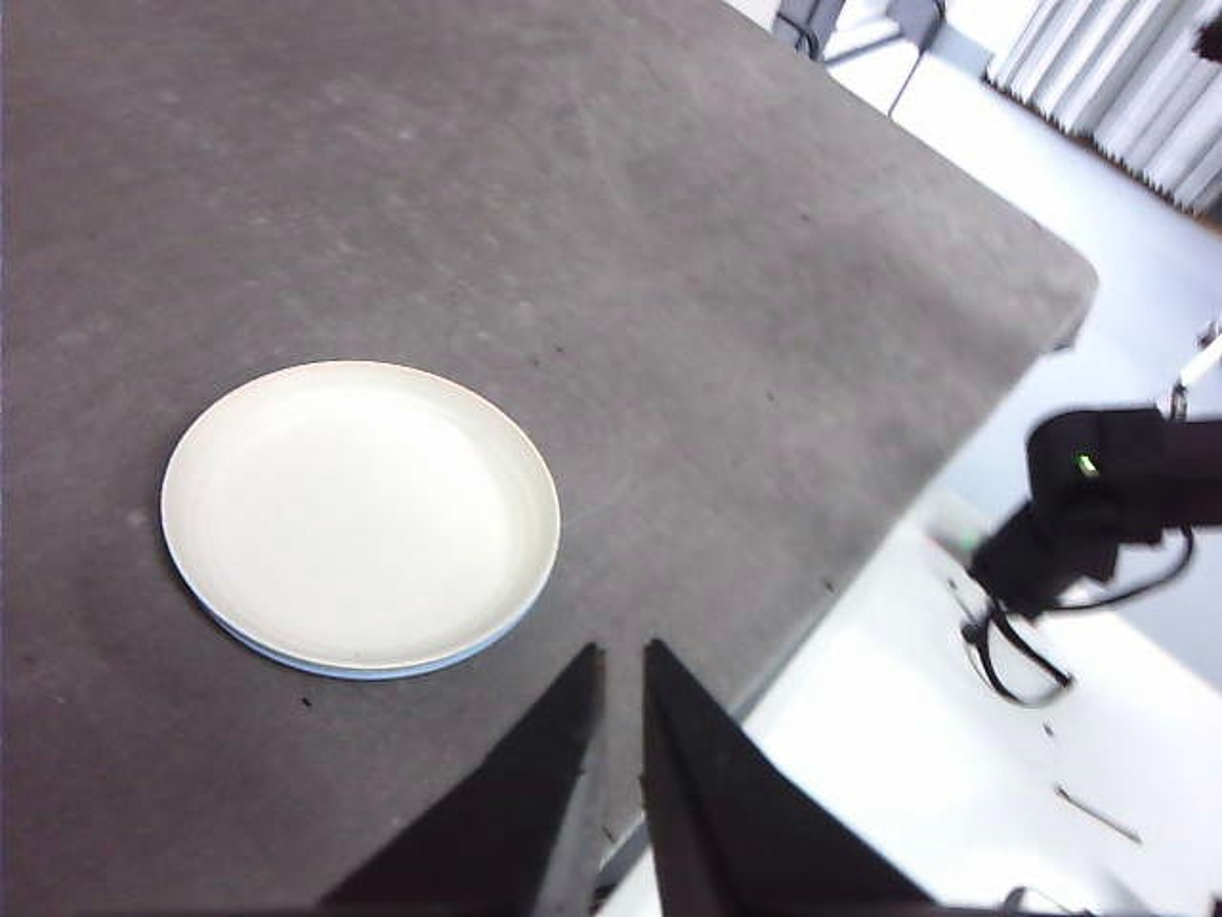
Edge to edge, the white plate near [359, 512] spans 0.211 m.
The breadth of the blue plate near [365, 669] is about 0.211 m.
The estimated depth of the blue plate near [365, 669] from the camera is 0.430 m.
